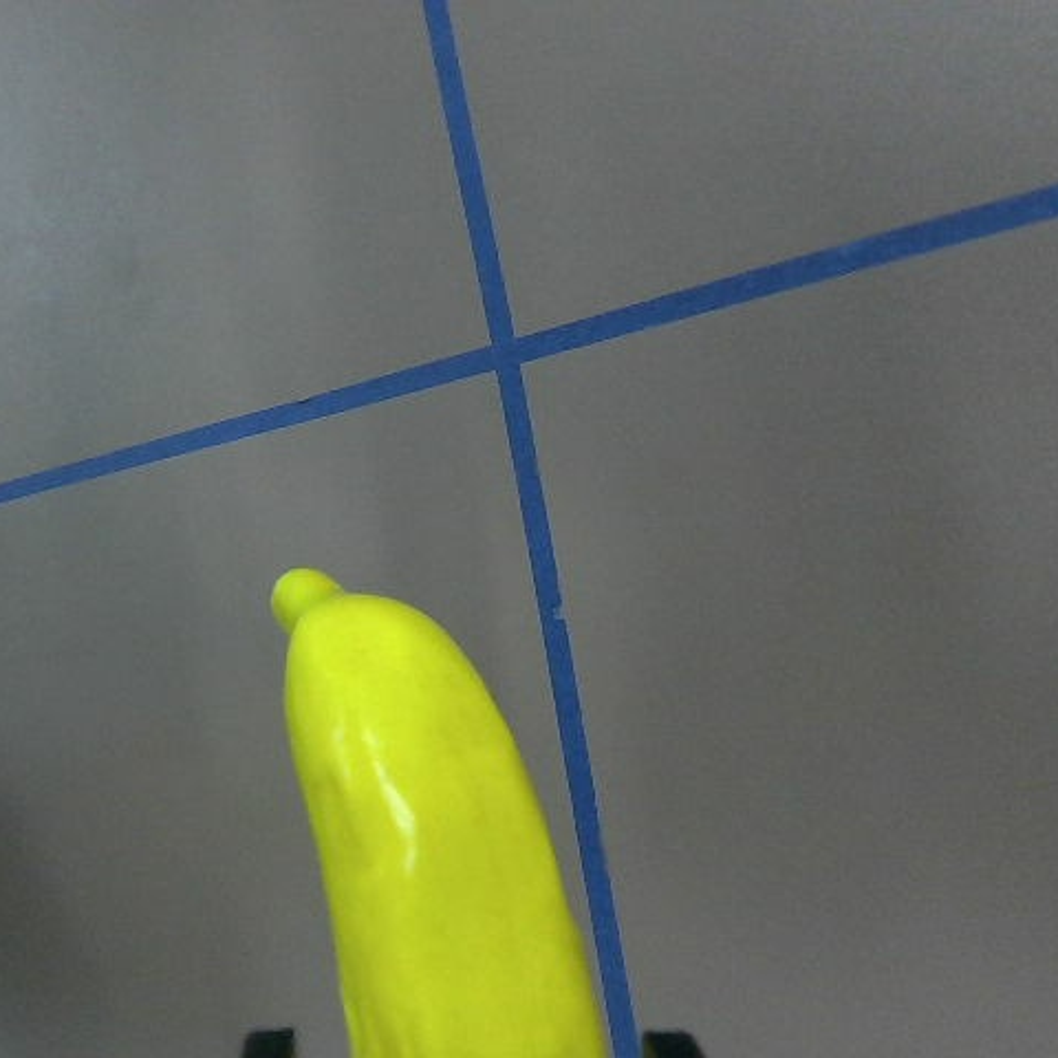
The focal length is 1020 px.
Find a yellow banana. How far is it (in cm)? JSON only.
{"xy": [459, 948], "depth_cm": 14.2}
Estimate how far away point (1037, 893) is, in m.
0.323
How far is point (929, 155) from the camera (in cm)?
33.0
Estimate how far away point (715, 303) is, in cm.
36.4
